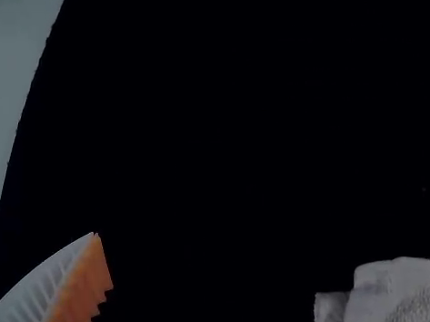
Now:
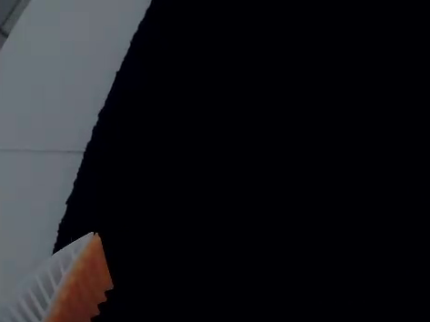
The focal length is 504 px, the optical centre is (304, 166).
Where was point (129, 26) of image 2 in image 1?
[14, 113]
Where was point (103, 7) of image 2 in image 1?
out of view
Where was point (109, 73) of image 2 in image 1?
[3, 162]
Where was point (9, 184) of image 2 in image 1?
out of view
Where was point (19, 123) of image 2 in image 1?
out of view
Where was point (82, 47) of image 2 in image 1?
out of view
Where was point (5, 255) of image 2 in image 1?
out of view
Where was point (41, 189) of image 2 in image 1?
out of view
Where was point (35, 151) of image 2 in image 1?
out of view
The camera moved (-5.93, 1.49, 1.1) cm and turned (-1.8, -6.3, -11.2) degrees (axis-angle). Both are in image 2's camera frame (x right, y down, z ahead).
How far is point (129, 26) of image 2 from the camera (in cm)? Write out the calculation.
Match in image 1: (14, 113)
Lens distortion: too large to triangulate
Estimated depth ≈ 43.0 cm
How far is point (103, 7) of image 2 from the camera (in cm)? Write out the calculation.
Match in image 1: out of view, so can't triangulate
Estimated depth ≈ 45.7 cm
